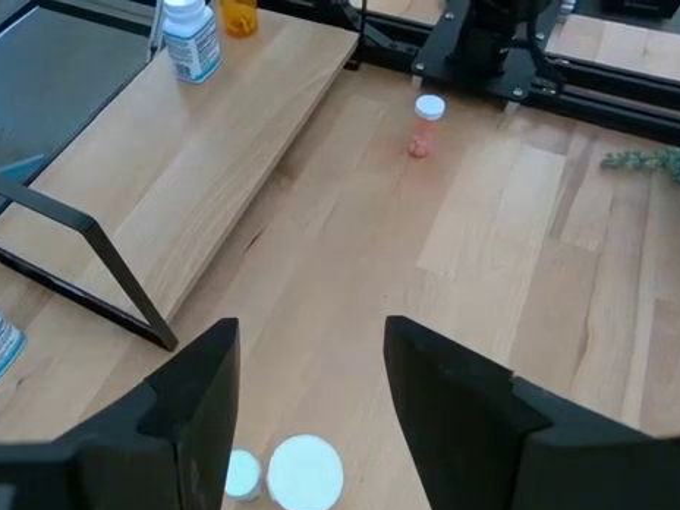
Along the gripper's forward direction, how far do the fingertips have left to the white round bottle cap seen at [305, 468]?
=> 0.126 meters.
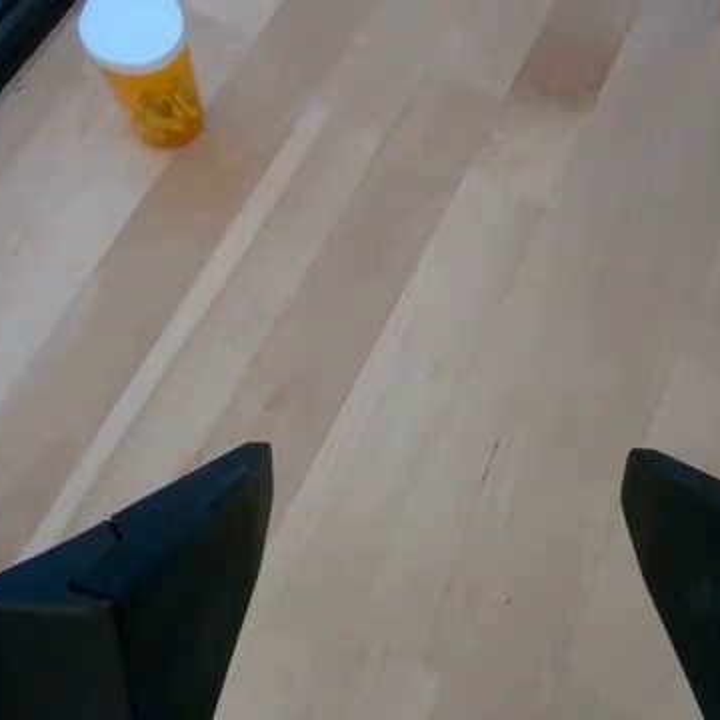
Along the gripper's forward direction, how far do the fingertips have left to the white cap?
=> 0.221 meters.
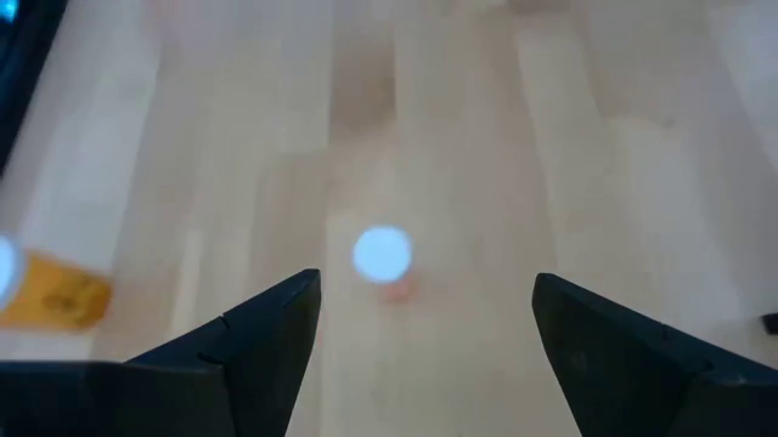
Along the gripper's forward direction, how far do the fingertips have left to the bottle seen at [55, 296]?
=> 0.086 meters.
